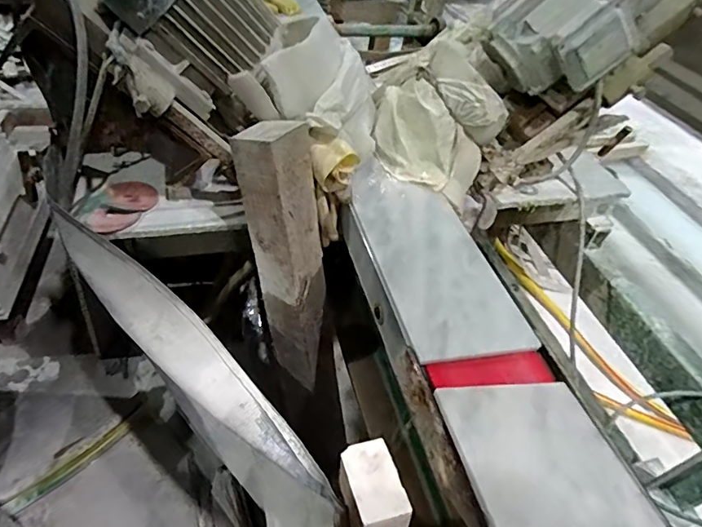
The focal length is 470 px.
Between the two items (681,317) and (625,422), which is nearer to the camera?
(625,422)

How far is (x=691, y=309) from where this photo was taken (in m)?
1.803

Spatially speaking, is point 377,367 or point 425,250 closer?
point 425,250

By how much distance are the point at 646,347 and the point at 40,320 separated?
1.478 m

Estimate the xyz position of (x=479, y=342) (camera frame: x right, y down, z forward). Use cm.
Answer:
(14.5, 9.1, 56.4)

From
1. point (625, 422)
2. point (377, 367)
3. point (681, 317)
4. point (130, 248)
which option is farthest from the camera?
point (681, 317)

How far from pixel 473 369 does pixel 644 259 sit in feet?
5.688

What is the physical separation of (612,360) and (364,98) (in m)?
1.220

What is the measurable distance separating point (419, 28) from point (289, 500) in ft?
5.067

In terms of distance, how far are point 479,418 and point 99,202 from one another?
634 millimetres

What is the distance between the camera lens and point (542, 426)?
485 millimetres

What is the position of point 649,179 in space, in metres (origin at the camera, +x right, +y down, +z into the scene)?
(1.389, -0.399, 2.389)

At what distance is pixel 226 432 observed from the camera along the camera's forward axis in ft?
2.594

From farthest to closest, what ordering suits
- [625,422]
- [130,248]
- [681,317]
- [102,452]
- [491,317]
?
[681,317]
[625,422]
[102,452]
[130,248]
[491,317]

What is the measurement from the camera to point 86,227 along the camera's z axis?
0.662 metres

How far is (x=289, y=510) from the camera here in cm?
62.5

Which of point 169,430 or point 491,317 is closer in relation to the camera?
point 491,317

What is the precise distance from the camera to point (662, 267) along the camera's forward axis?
6.376 feet

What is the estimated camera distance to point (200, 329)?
64.7 centimetres

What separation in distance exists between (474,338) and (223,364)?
0.321m

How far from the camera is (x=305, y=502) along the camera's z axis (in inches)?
23.32

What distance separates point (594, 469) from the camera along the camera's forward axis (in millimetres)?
461

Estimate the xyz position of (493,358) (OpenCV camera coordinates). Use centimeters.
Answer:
(16.2, 11.0, 56.6)
